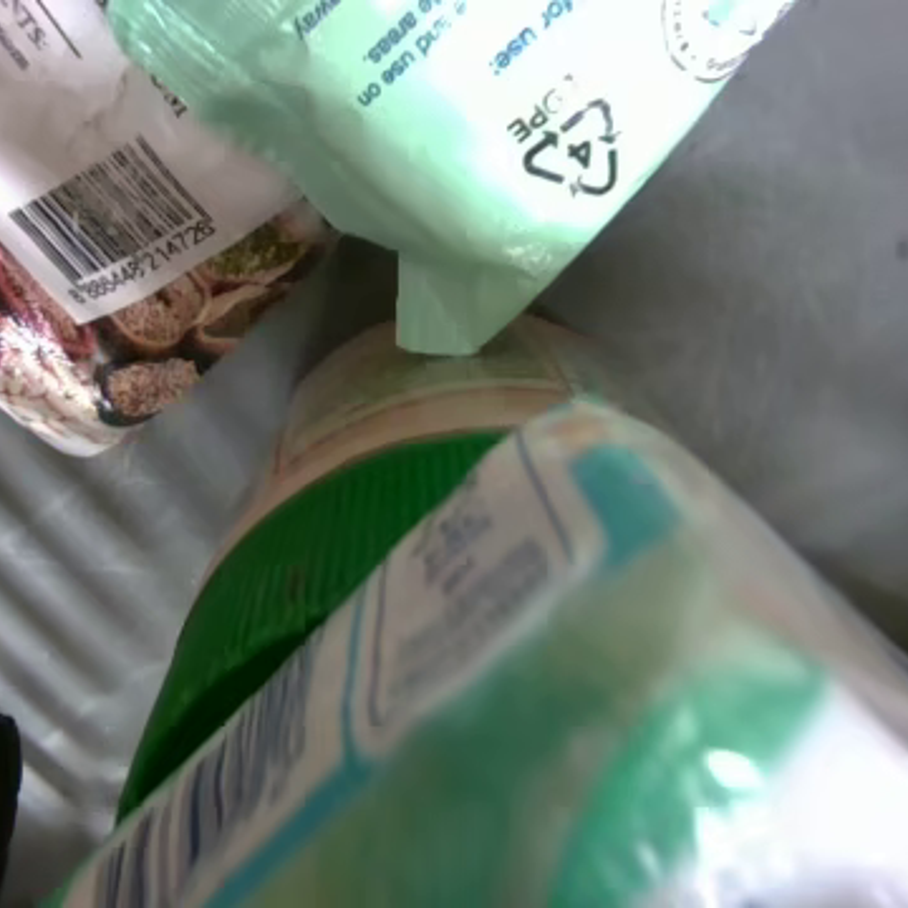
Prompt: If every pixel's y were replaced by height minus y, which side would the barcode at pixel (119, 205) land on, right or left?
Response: Left

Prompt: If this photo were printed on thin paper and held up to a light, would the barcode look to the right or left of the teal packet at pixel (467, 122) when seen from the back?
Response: Right

